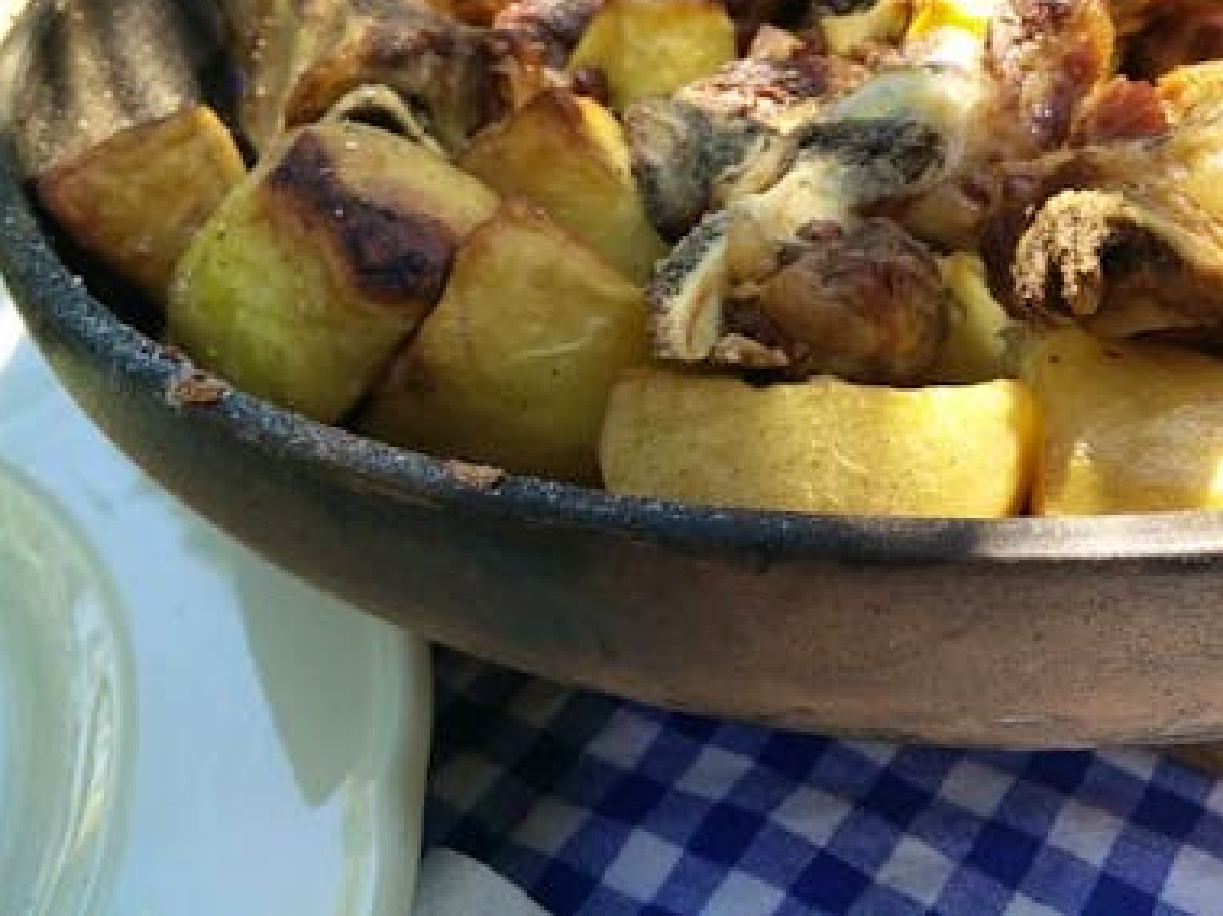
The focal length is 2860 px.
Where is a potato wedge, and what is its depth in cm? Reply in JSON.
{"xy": [820, 445], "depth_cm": 42.9}
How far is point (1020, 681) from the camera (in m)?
0.402
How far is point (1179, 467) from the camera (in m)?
0.424
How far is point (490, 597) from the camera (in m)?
0.419
